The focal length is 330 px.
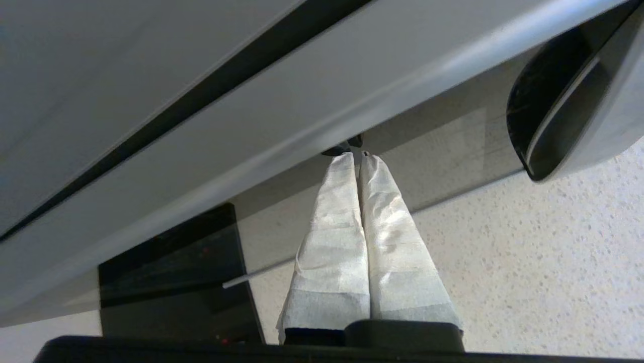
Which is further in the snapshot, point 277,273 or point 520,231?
point 277,273

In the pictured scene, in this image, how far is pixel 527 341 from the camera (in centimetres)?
29.3

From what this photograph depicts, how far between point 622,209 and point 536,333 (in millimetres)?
134

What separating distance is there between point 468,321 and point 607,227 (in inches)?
5.90

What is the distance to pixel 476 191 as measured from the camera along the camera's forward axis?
12.97 inches

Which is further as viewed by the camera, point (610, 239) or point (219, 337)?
point (219, 337)

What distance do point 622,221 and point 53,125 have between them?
0.420 meters

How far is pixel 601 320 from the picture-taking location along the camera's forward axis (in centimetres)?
27.4

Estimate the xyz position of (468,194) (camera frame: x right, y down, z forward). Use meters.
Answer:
(0.150, 0.013, 0.331)

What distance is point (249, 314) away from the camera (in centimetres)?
41.0

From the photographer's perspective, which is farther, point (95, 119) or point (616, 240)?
point (616, 240)

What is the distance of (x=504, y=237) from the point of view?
12.35 inches

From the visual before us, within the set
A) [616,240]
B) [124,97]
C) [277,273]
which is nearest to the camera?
[124,97]

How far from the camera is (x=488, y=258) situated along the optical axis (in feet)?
1.038

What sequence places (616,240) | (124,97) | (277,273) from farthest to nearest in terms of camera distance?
1. (277,273)
2. (616,240)
3. (124,97)

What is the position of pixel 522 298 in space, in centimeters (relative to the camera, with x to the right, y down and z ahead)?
(18.8, 10.9, 30.0)

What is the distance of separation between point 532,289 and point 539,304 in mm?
14

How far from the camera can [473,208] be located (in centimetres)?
32.9

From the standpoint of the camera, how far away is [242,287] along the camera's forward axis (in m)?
0.416

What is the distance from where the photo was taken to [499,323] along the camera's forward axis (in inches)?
11.99

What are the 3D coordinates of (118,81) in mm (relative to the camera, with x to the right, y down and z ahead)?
(-89, -44, 139)

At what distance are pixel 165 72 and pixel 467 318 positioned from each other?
331mm

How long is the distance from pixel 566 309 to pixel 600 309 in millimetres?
25
